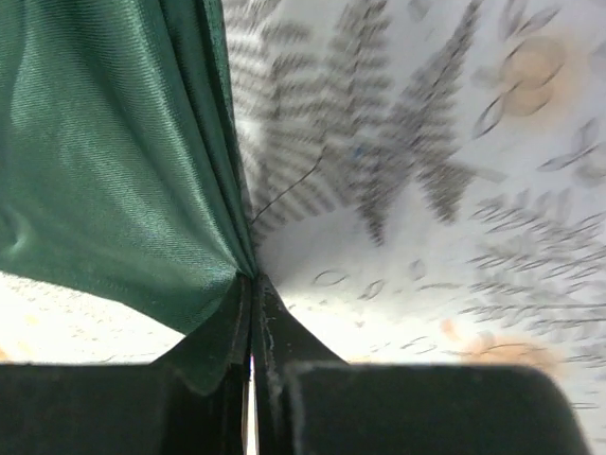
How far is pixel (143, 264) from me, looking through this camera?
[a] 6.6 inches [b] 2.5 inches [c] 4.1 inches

a

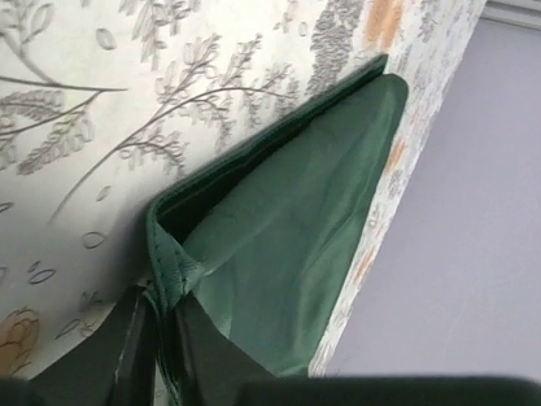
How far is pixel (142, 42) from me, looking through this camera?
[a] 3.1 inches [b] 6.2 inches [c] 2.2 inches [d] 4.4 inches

d

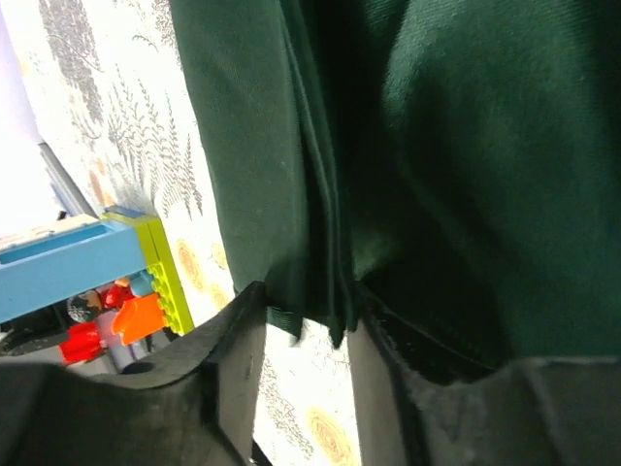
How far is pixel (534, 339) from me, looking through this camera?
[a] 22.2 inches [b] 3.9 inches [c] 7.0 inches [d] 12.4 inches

b

